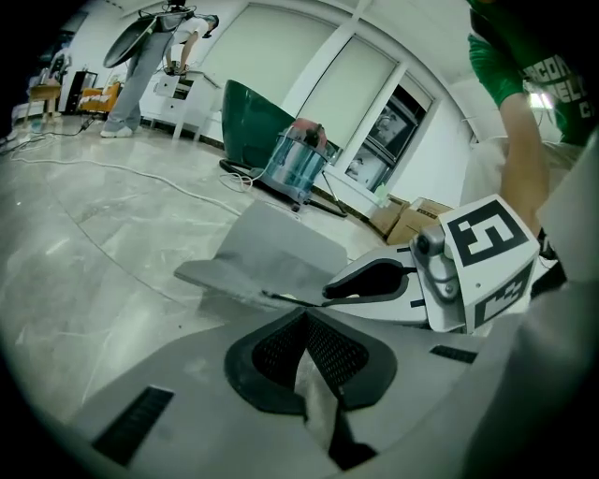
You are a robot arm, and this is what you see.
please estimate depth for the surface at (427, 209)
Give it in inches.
43.9 in
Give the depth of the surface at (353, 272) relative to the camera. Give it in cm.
15.6 cm
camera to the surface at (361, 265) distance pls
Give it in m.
0.157 m
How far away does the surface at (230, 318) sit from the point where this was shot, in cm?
16.9 cm
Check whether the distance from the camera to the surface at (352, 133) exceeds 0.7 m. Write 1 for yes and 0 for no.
1
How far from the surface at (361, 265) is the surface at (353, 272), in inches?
0.5 in
